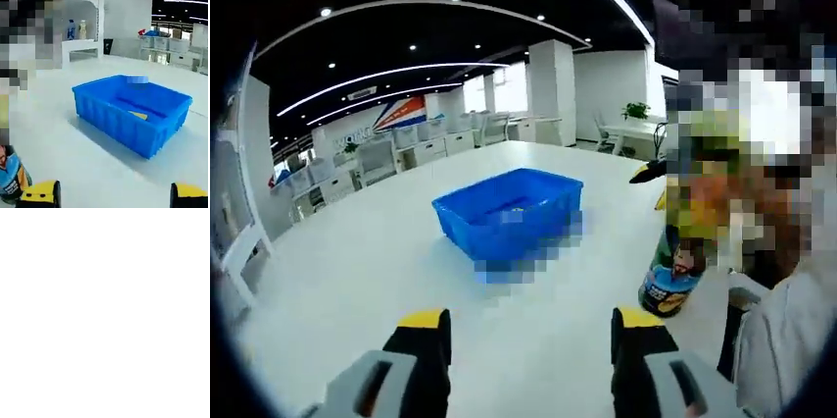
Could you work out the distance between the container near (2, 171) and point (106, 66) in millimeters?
Just about 840 mm.
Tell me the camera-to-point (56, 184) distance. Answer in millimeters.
It's 89 mm away.
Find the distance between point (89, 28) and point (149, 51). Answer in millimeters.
roughly 1747 mm
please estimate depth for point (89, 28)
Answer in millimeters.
Approximately 1185 mm.
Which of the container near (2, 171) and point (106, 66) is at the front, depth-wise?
The container near (2, 171) is in front.
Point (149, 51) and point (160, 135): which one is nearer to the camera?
Point (160, 135).
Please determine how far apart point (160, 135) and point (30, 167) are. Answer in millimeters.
My estimate is 228 mm.
